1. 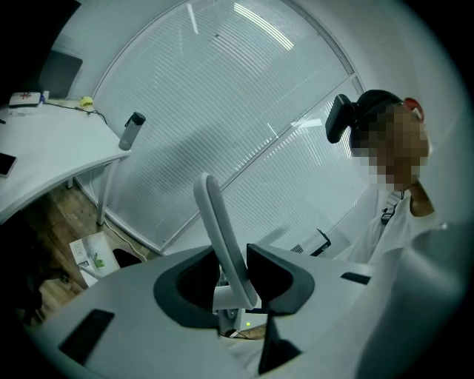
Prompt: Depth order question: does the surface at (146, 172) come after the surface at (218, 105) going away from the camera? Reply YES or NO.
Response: YES

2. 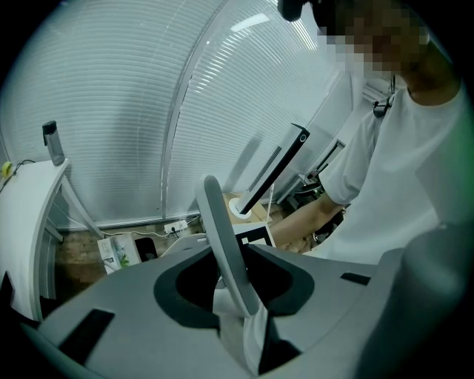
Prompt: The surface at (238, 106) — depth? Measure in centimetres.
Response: About 59.9 centimeters

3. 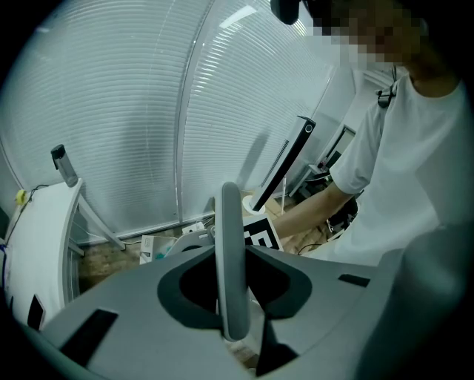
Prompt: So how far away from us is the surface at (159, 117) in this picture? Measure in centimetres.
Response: About 41.8 centimeters

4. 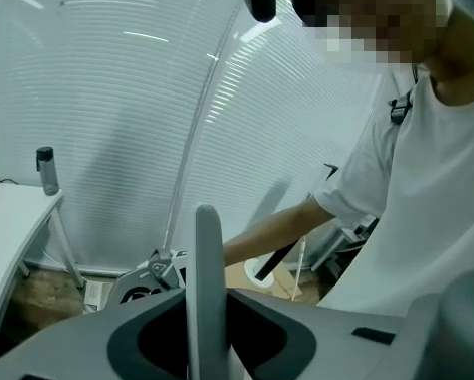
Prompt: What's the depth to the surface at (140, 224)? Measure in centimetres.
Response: About 73.2 centimeters

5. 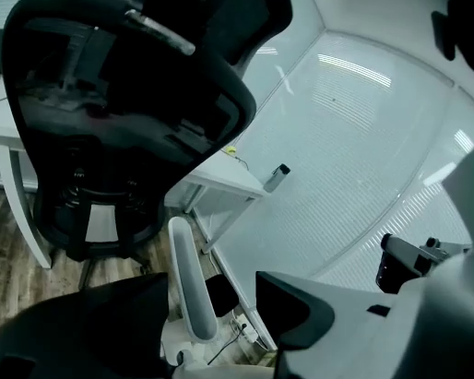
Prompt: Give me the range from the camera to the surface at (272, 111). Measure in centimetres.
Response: About 113.0 centimeters

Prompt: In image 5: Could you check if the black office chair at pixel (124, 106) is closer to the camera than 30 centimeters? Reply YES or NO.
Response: YES

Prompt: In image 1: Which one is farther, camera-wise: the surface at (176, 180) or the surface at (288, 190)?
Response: The surface at (288, 190)

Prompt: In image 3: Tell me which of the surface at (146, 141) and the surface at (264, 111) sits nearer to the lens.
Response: The surface at (146, 141)

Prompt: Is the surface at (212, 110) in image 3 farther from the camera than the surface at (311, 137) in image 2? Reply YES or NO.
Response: NO

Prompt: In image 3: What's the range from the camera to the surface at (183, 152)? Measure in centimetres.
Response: About 62.2 centimeters

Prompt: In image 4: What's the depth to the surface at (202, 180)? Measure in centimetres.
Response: About 77.4 centimeters

